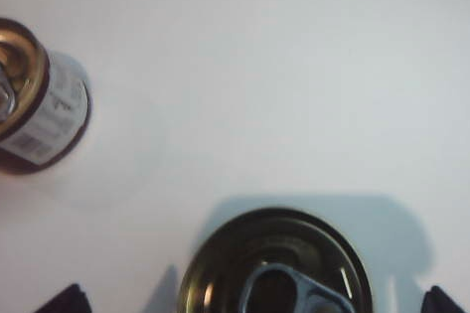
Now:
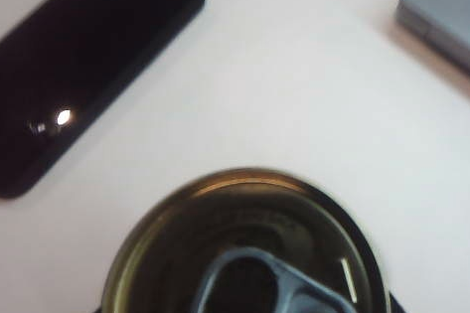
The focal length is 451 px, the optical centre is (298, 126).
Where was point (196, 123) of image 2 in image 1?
out of view
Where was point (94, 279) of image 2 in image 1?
out of view
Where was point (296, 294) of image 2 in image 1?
moved
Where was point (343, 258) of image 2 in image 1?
moved
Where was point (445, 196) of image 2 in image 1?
out of view
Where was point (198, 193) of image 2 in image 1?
moved
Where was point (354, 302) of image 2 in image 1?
moved
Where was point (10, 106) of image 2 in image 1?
out of view
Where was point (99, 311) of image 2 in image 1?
on the gripper
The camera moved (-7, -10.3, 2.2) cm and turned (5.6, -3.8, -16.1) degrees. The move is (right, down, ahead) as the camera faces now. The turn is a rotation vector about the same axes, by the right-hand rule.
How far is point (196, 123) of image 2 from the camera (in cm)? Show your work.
Same point in image 1: out of view, so can't triangulate
Depth by eye ≈ 24.1 cm
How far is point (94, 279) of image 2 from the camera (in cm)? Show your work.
Same point in image 1: out of view, so can't triangulate
Depth by eye ≈ 20.3 cm
